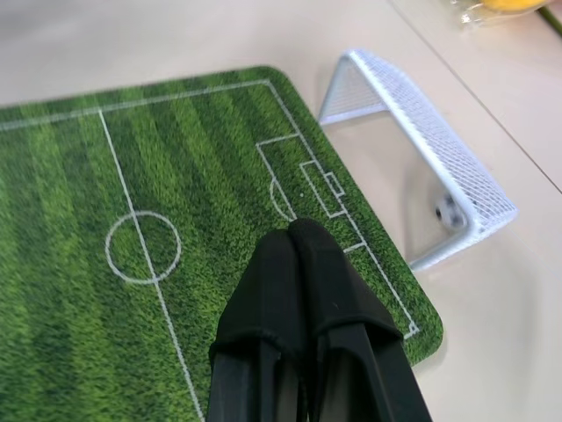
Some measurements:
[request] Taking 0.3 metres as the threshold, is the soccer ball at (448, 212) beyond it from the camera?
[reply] nope
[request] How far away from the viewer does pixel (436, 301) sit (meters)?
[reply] 0.178
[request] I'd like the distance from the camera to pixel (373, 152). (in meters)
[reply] 0.223
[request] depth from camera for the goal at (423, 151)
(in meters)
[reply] 0.151
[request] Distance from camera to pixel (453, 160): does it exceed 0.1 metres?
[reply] yep
